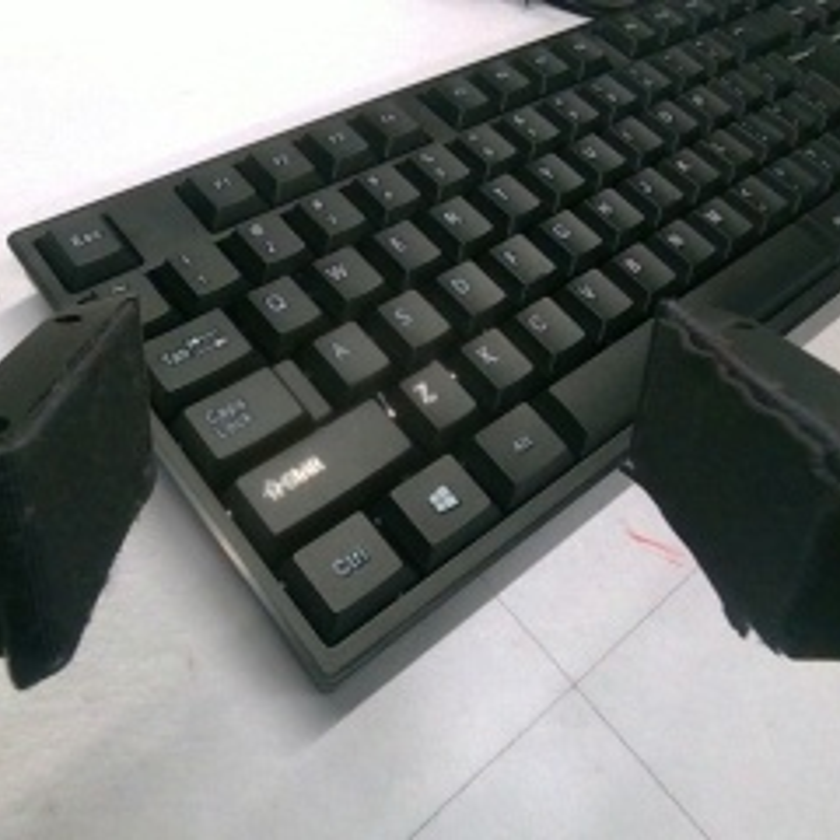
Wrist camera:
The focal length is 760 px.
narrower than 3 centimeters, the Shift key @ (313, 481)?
yep
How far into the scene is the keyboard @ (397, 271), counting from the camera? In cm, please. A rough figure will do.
~19 centimeters
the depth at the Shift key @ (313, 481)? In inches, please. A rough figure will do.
~6 inches
